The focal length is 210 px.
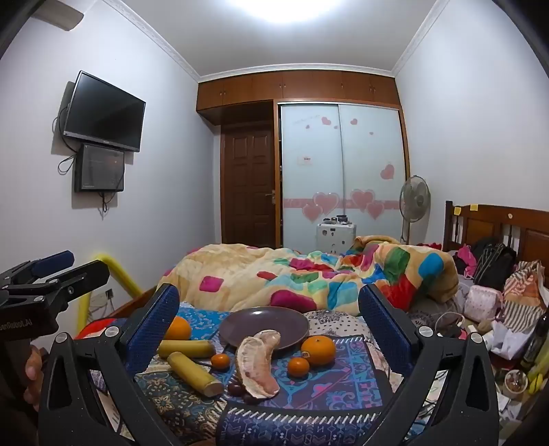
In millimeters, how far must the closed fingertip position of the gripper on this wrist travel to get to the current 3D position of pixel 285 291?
575

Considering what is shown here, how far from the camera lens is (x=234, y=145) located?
2938mm

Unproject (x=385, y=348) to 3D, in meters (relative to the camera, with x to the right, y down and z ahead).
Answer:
(0.050, 0.051, 0.069)

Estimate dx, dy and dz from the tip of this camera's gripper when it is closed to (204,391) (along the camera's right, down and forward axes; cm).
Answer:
(-9.0, 19.5, 9.3)

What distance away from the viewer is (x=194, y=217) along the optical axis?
247.6 centimetres

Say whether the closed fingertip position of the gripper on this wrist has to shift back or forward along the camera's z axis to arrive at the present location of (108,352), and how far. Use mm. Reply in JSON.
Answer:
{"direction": "back", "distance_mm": 80}

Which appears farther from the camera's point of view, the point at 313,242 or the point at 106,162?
the point at 313,242

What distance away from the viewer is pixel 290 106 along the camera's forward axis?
2.180m

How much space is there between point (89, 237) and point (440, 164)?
9.016ft

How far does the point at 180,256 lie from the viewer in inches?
85.19

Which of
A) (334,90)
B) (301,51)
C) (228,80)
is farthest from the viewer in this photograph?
(228,80)

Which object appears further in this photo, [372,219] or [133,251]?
[372,219]

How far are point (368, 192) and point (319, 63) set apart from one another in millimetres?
1669

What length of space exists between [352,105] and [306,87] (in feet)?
1.879

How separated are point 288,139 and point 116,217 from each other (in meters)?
1.885

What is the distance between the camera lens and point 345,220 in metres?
1.975

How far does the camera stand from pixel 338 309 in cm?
65.3

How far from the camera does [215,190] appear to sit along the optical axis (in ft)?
9.982

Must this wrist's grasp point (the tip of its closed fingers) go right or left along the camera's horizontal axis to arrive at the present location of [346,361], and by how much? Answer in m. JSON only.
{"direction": "right", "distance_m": 0.139}

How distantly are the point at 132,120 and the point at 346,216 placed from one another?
207.5cm

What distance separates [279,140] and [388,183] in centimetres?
131.4

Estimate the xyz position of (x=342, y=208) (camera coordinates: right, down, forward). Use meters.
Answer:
(0.802, -0.211, 2.191)

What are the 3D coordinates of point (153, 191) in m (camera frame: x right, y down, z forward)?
(-1.025, -0.327, 1.693)

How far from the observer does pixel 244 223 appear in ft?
9.921

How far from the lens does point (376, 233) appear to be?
2122mm

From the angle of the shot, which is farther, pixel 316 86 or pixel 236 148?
pixel 236 148

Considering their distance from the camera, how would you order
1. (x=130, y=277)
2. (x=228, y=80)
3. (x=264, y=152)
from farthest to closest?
(x=264, y=152), (x=228, y=80), (x=130, y=277)
